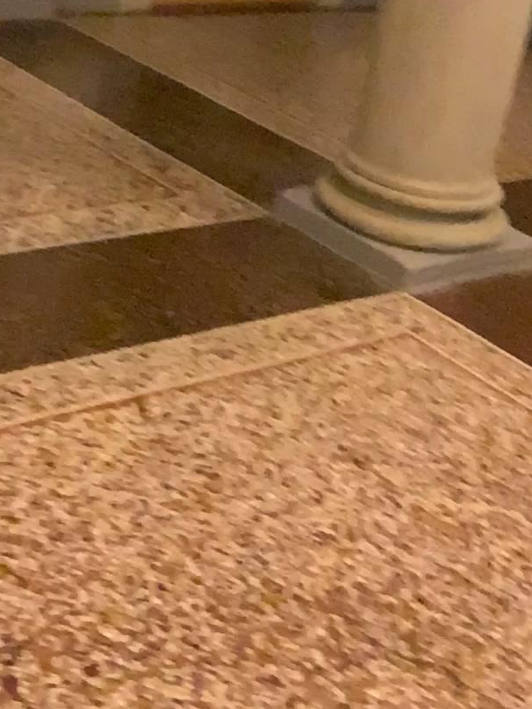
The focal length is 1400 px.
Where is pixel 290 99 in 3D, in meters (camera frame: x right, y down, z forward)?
(0.09, -0.90, 4.90)

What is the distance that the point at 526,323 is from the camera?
3.57 meters

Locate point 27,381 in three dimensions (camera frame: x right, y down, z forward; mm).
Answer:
(-478, 54, 2819)

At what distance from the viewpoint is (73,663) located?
2115 mm

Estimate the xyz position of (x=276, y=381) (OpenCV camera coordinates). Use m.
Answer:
(0.02, 0.06, 3.02)

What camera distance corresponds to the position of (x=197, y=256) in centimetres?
354

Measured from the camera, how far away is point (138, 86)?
4.76 metres

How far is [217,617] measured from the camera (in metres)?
2.27

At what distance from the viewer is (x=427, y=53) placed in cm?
353

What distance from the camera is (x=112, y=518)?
2458mm

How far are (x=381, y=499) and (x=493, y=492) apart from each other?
0.25 m

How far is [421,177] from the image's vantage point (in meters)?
3.68

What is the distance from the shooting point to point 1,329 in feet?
9.83
